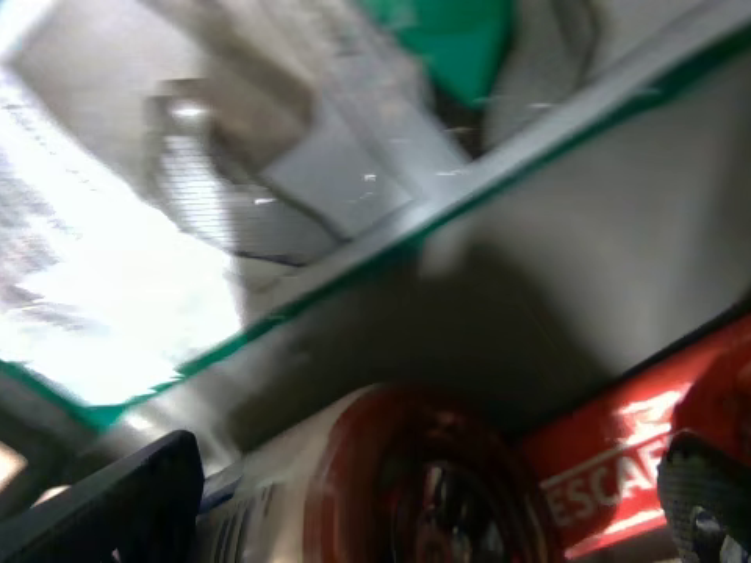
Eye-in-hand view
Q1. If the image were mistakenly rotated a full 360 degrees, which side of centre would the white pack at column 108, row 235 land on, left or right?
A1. left

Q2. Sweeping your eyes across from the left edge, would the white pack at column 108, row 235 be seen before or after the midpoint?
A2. before

